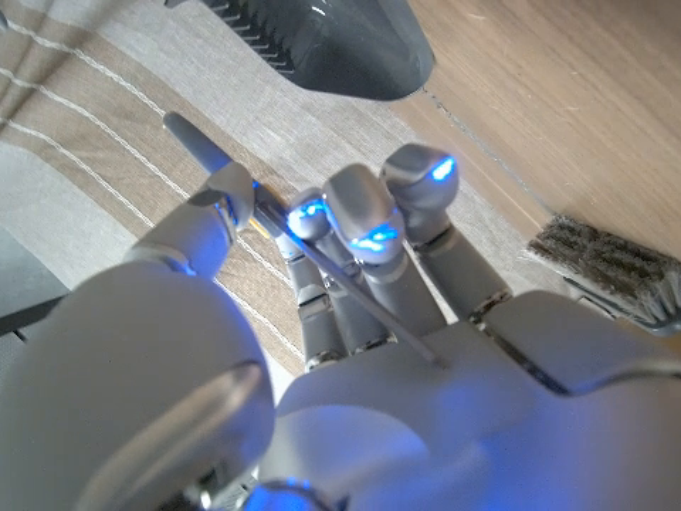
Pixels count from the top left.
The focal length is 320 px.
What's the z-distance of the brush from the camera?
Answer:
Depth: 253 millimetres.
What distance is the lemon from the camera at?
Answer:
I'd need a view that shows the lemon, and this one doesn't.
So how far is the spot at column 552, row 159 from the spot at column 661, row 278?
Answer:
I get 103 millimetres.
